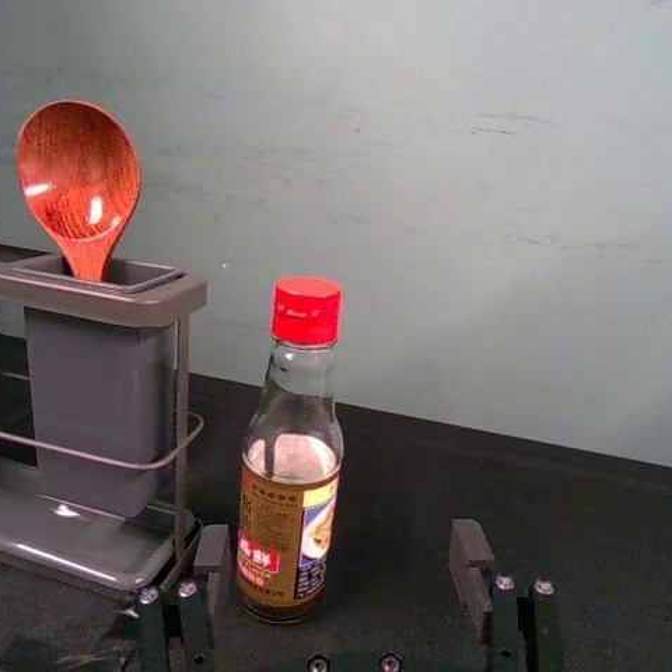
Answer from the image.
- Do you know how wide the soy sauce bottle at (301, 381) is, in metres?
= 0.047
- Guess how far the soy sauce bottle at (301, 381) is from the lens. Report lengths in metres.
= 0.242
